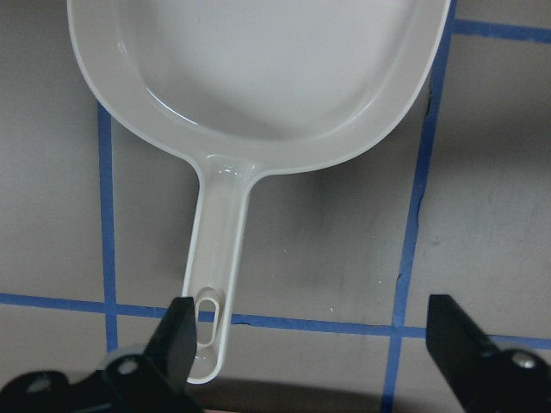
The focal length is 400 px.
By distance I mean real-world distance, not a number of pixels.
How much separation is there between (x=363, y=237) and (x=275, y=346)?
119mm

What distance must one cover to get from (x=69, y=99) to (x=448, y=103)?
274mm

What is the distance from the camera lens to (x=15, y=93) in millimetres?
290

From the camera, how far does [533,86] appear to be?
0.940 feet

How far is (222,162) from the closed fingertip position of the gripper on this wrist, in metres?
0.115

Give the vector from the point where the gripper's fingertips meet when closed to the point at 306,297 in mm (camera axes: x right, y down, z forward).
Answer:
(8, 36, 168)

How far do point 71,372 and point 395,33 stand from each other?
0.374 meters

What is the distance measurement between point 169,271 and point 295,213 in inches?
4.40

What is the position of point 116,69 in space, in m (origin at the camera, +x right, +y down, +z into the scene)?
(-0.107, -0.088, 0.259)

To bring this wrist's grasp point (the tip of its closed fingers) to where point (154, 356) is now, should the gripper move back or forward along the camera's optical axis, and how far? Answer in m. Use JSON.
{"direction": "back", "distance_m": 0.052}

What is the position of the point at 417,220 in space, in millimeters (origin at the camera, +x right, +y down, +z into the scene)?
(105, 12, 311)

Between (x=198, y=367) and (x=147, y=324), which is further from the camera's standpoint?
(x=147, y=324)

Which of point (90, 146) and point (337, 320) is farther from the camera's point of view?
point (337, 320)

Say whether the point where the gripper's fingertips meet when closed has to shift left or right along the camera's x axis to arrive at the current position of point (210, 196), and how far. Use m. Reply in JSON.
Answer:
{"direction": "left", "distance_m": 0.054}

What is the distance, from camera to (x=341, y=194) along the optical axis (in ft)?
1.004

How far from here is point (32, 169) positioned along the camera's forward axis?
30.4 cm

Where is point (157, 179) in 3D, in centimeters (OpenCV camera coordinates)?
(-9.5, -2.0, 30.5)

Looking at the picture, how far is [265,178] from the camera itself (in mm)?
304

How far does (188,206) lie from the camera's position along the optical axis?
1.015ft

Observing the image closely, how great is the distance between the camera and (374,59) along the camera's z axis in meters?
0.278

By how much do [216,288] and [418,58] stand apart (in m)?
0.195

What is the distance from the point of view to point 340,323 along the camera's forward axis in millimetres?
333

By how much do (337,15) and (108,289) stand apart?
271 mm

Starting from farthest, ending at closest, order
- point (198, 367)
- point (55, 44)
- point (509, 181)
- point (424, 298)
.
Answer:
point (424, 298) → point (509, 181) → point (55, 44) → point (198, 367)

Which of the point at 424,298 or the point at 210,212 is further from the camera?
the point at 424,298

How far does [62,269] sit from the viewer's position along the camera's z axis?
323 millimetres

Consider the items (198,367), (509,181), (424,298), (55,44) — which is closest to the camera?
(198,367)
